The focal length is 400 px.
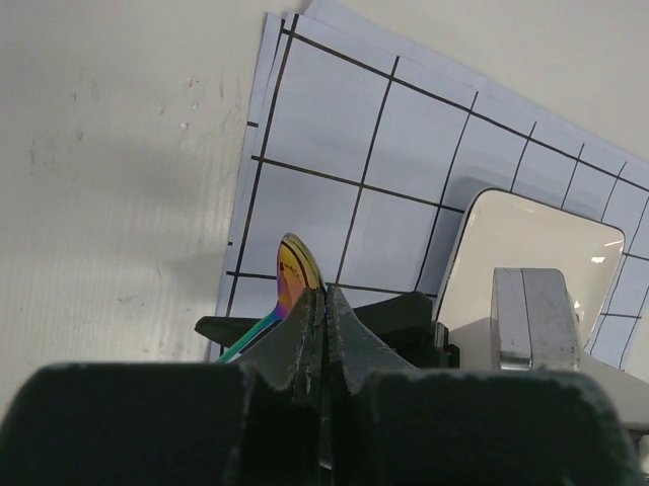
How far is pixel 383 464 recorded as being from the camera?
2.9 centimetres

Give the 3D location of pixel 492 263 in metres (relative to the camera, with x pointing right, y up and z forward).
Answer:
(0.161, -0.016, 0.381)

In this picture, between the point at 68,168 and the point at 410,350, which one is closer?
the point at 410,350

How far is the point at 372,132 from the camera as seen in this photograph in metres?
0.301

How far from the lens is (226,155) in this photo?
261 millimetres

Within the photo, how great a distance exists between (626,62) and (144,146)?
47.1 centimetres

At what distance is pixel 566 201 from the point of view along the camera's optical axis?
0.423m

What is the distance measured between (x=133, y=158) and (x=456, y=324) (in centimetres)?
30.4

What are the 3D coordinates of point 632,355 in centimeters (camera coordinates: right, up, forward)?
(45.7, -16.2, 58.4)

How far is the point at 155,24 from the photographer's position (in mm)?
225

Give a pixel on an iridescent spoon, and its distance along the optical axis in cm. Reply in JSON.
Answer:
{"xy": [294, 271], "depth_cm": 15.8}

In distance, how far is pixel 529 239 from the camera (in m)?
0.395

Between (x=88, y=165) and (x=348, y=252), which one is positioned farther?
(x=348, y=252)

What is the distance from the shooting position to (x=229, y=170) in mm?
265

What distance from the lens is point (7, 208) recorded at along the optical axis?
21.8 centimetres

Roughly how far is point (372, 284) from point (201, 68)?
20.7cm

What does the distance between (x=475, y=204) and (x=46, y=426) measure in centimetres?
33.6

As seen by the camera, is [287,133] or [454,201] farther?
[454,201]
